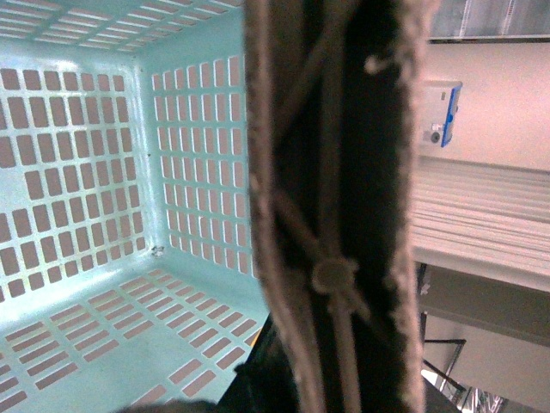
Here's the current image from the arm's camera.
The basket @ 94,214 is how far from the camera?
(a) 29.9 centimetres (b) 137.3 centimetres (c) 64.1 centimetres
(a)
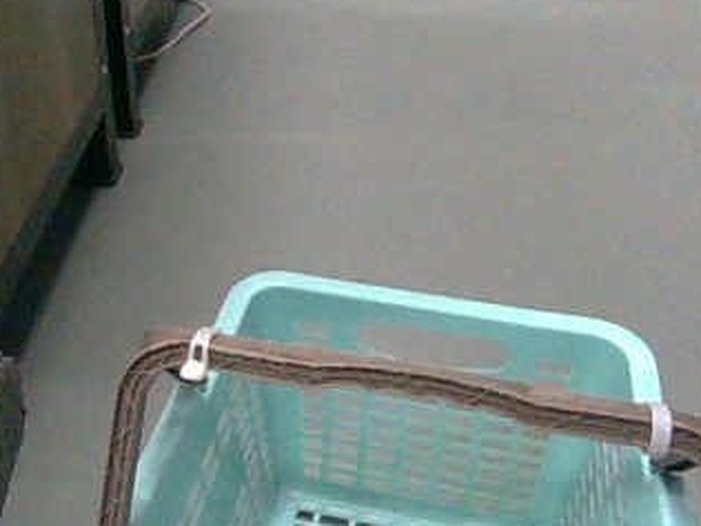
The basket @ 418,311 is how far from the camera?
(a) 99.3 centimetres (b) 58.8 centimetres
(b)
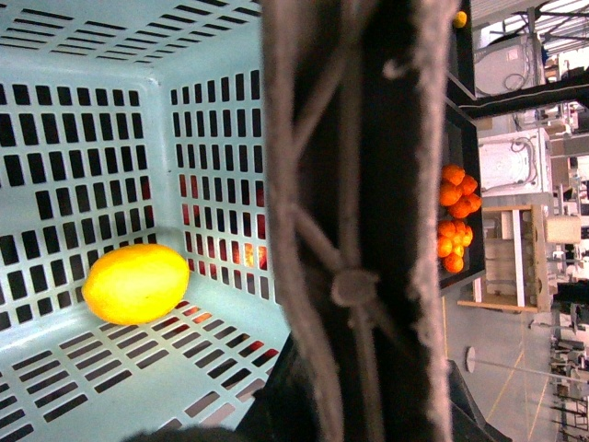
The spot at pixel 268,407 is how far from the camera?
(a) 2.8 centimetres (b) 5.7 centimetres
(b)
